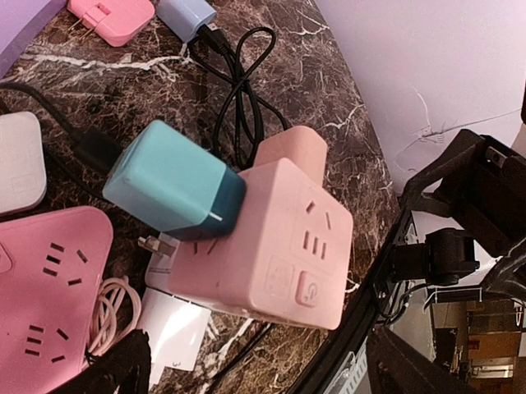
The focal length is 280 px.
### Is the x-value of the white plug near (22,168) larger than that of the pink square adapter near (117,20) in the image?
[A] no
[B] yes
A

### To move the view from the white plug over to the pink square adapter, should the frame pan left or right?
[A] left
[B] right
B

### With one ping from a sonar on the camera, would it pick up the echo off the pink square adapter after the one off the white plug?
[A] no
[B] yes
B

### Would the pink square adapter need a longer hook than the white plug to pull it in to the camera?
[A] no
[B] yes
B

